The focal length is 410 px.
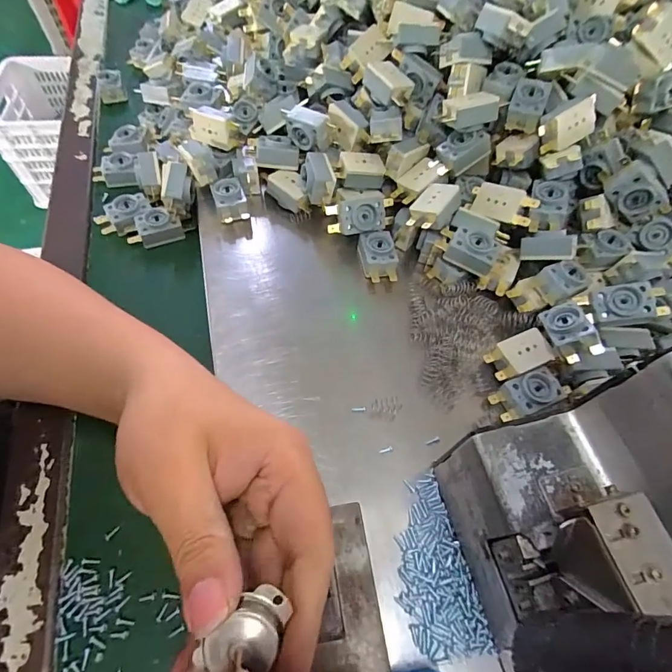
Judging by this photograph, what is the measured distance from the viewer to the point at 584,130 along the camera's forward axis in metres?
0.324

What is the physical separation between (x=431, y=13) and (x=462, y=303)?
26.6 centimetres

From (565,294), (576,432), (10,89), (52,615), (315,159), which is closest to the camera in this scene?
(576,432)

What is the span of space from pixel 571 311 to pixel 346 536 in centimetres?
21.2

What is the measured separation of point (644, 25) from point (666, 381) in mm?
338

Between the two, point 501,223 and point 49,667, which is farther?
point 501,223

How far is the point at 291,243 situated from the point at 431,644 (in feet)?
0.973

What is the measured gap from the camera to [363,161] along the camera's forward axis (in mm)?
354

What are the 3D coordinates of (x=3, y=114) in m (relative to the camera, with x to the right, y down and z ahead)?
(-1.119, -0.745, 1.373)

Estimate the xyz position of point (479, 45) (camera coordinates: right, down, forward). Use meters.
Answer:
(0.120, -0.243, 0.341)

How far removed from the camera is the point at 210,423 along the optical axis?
0.545ft

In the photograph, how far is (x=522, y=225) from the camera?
323mm

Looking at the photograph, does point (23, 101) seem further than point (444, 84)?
Yes

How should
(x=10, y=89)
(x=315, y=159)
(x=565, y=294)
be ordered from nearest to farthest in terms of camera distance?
(x=565, y=294) → (x=315, y=159) → (x=10, y=89)

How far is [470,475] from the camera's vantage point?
208 mm

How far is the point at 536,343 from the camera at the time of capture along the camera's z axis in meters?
0.293

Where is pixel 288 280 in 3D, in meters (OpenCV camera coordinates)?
(-0.039, -0.046, 0.338)

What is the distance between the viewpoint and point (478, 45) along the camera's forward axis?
0.340 m

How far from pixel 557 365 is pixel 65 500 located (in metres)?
0.346

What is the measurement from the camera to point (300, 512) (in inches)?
5.87

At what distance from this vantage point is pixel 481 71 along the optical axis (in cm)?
34.5

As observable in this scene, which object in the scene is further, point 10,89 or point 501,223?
point 10,89

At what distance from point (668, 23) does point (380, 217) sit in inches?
10.52
